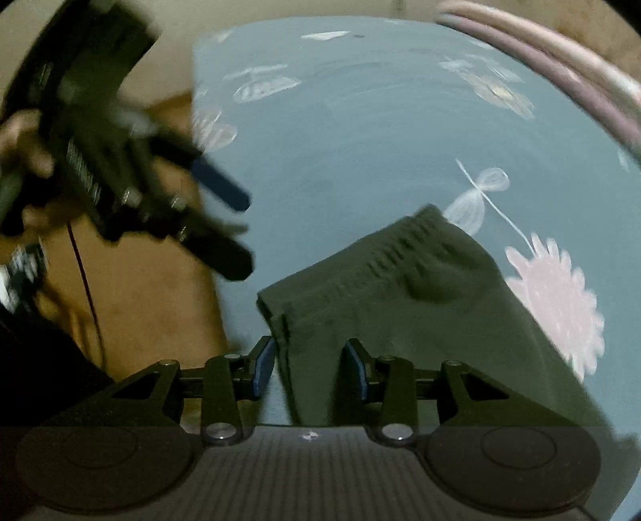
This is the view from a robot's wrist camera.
(1) quick check: the garment near column 401, row 305 or the point at column 275, row 274 closer to cam?
Solution: The garment near column 401, row 305 is in front.
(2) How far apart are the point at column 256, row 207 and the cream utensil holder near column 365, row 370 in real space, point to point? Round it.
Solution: I can't answer that: there isn't a cream utensil holder in the photo.
(3) Is the camera more than 20in away from the point at column 275, row 260?
Solution: no
